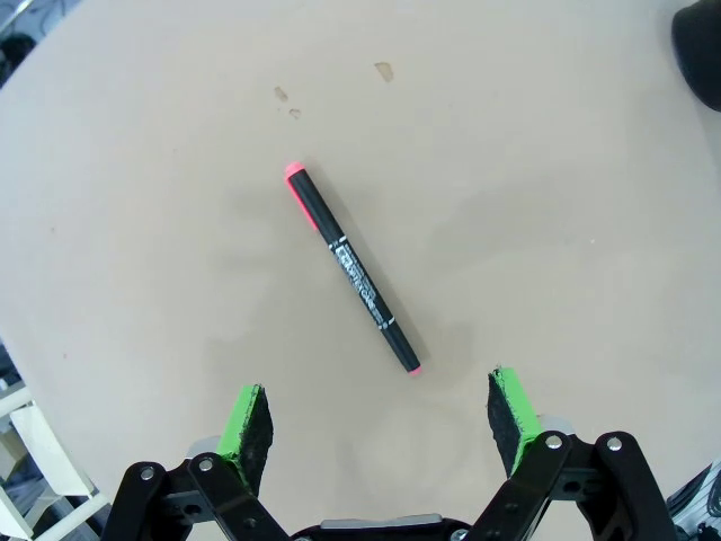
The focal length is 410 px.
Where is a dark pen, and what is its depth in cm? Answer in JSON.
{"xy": [352, 272], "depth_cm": 21.7}
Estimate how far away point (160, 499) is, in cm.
8.3
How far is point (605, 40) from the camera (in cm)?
18.8
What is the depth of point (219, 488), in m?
0.083
